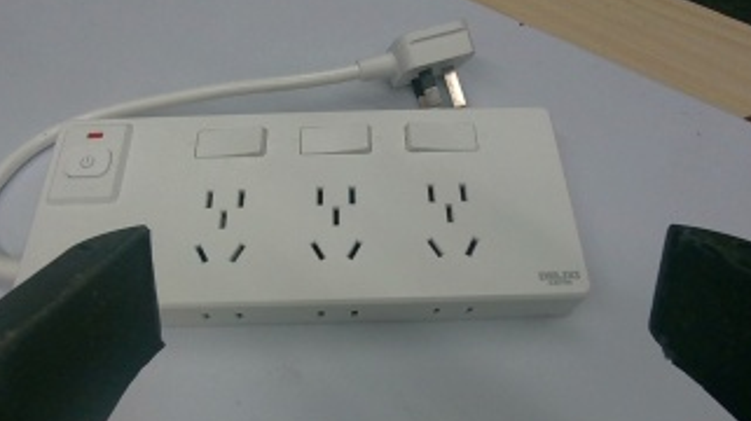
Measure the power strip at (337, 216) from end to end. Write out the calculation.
True size ~ 21.1 cm
Edge pixels: (34, 224), (572, 211)
Apparent size = sqrt((572 - 34)**2 + (224 - 211)**2) = 538 px
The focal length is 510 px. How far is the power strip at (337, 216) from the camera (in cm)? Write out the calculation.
Distance = focal length * true size / apparent size = 510 * 21.1 / 538 = 20.0 cm
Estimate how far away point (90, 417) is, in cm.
7.1
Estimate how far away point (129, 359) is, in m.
0.079
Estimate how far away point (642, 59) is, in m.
0.292
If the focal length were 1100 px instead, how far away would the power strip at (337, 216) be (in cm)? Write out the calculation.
Distance = focal length * true size / apparent size = 1100 * 21.1 / 538 = 43.1 cm
